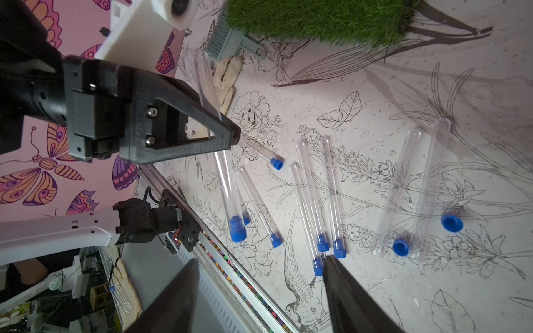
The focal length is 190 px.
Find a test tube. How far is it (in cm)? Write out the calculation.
Location: (248, 186)
Endpoints: (239, 166), (278, 245)
Span in the image = sqrt((278 - 239)**2 + (245 - 166)**2) = 88 px
True span ~ 16.1 cm
Depth = focal length * true span / span in the image = 190 * 16.1 / 88 = 34.8 cm
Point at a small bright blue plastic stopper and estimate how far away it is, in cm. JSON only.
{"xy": [322, 245], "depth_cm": 27.0}
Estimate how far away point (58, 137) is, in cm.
52.6
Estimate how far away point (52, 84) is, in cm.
14.4
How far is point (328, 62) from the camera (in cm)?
29.6
